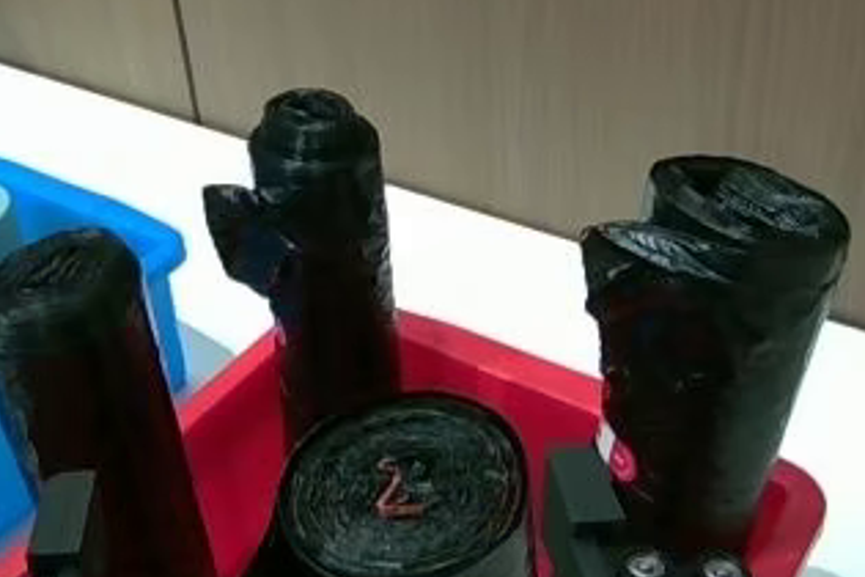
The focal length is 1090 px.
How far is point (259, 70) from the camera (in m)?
0.61
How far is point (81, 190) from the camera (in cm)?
47.0
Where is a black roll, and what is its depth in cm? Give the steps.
Location: (715, 287)
Edge pixels: (590, 312), (797, 386)
Size in pixels = √((797 − 590)² + (386 − 312)²) = 220 px
True size ≈ 4.9 cm
Distance from the camera = focal length × true size / size in pixels = 1090 × 4.9 / 220 = 24.3 cm
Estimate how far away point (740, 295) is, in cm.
23.9
